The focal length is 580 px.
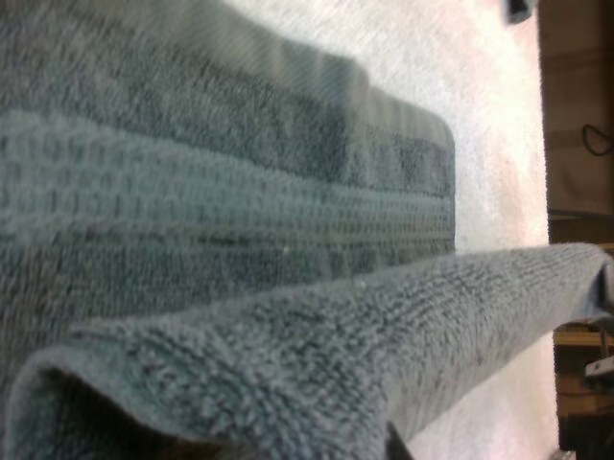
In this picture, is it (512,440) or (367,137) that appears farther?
(512,440)

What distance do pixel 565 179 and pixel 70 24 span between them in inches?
54.71

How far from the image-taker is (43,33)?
0.291 feet

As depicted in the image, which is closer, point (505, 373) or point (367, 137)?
point (367, 137)

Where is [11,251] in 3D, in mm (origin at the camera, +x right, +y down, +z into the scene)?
(-43, 2, 82)

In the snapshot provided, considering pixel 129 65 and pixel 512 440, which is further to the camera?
pixel 512 440

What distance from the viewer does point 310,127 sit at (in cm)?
15.4

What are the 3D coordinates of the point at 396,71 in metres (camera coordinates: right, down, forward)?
(0.041, -0.089, 0.310)

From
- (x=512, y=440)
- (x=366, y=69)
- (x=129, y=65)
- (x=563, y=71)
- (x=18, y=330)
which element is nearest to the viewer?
(x=18, y=330)

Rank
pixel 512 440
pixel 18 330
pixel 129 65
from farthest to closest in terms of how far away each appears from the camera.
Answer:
pixel 512 440, pixel 129 65, pixel 18 330

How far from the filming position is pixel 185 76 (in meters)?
0.115

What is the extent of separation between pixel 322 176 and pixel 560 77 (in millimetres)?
1427

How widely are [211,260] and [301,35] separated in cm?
13.8

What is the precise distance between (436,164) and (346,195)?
9.5 cm

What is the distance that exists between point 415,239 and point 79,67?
140 millimetres

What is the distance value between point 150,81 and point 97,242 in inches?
1.26

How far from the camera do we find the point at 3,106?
0.083 meters

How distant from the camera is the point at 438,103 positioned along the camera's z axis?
0.365 m

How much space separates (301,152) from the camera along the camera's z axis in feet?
0.491

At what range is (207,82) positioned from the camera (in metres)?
0.121

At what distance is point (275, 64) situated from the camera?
14.4cm

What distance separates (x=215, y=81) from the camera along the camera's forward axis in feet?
0.403

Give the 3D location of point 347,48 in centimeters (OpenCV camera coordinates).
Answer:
(1.3, -8.6, 26.2)
